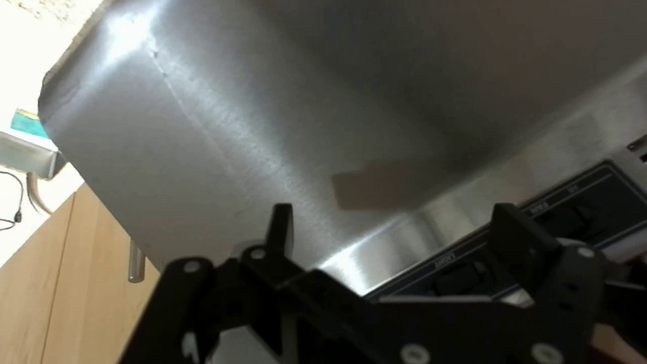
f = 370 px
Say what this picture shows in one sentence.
The picture shows a close, tilted view of a brushed-metal appliance-like surface next to light wood panels, with a black gripper in the foreground.
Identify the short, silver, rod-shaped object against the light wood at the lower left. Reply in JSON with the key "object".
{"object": "metal handle"}
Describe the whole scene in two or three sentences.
A large, shiny brushed-metal surface fills most of the view, with a black strip of controls set into its edge at the lower right. Light wood panels with a metal handle are at the lower left, beside a bright white area with a thin black cable. Black gripper parts with visible screws stretch across the bottom of the photo.
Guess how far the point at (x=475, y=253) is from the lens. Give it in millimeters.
171 millimetres
